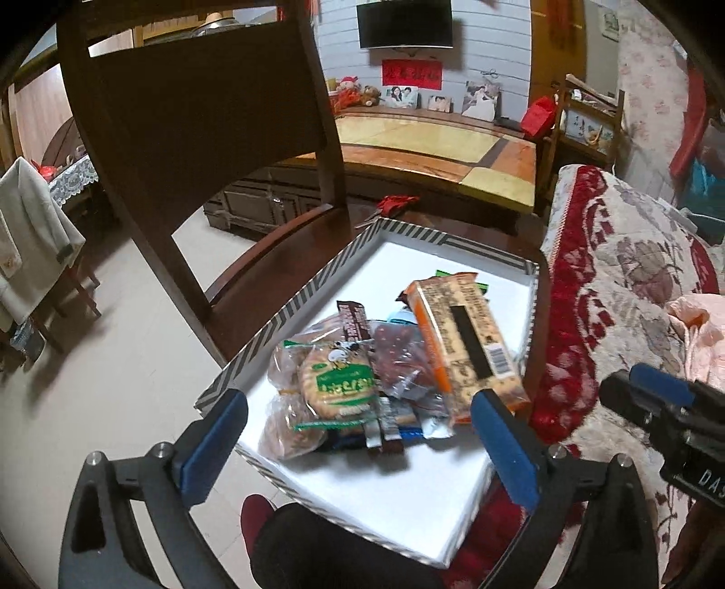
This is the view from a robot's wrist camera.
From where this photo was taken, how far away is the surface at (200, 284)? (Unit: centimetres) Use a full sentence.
The picture puts the surface at (200, 284) at a depth of 105.4 cm.

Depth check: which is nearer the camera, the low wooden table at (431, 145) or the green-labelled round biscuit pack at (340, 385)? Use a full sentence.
For the low wooden table at (431, 145) versus the green-labelled round biscuit pack at (340, 385), closer to the camera is the green-labelled round biscuit pack.

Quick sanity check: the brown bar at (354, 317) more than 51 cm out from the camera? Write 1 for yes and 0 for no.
0

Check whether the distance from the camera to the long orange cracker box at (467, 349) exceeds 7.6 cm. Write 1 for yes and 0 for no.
1

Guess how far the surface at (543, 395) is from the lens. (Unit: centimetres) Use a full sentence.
The surface at (543, 395) has a depth from the camera of 23.3 cm.

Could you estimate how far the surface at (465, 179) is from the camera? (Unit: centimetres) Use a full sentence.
The distance between the lens and the surface at (465, 179) is 52.5 cm.

